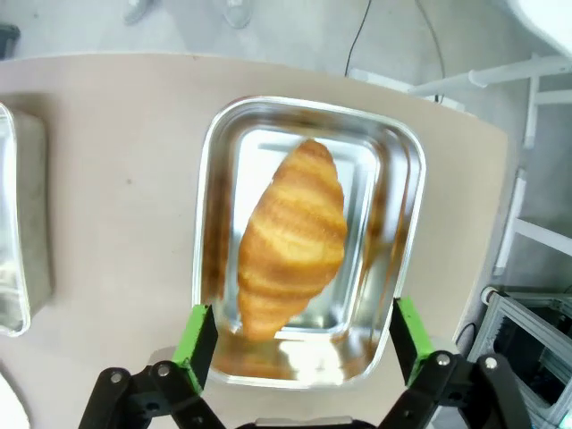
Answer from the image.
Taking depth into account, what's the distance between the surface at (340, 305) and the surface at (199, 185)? Best guess: 15 centimeters.
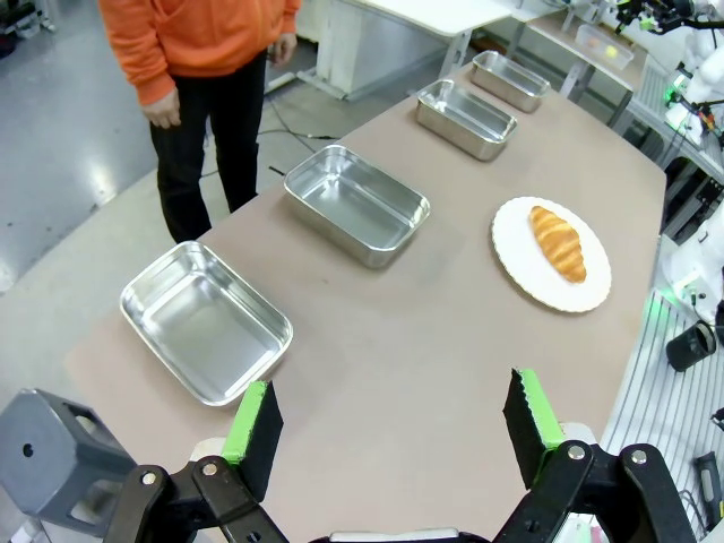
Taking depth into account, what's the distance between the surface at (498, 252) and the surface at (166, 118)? Best guess: 74 centimeters.
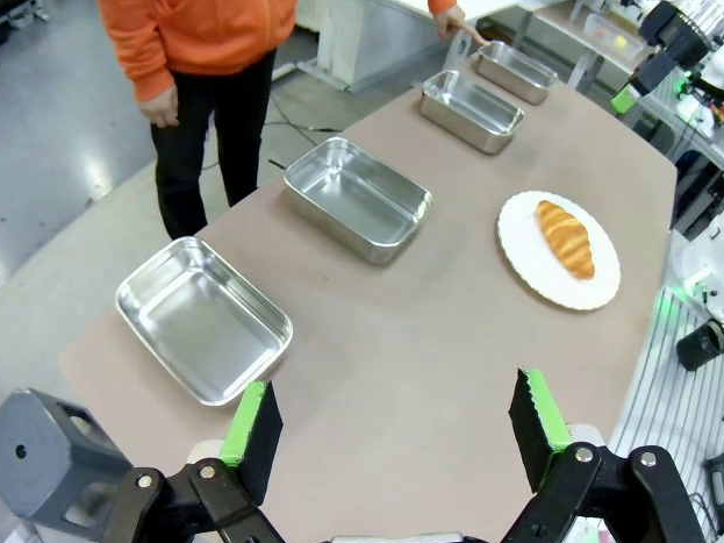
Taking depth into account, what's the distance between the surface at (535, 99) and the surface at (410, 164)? Best guess: 41 centimeters.
